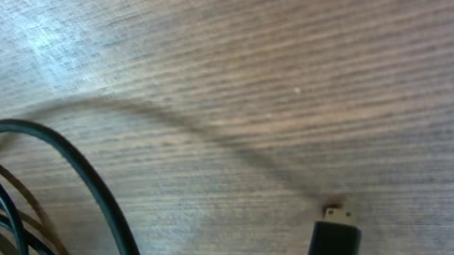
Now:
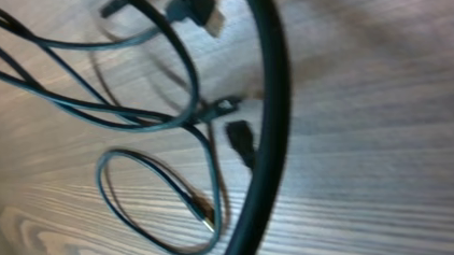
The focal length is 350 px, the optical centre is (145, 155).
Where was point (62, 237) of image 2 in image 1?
out of view
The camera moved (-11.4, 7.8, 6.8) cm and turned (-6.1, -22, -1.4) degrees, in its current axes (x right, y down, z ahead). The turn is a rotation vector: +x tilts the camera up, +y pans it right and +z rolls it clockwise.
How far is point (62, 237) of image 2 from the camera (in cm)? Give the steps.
In image 1: out of view, so can't triangulate
Estimated depth ~ 55.2 cm
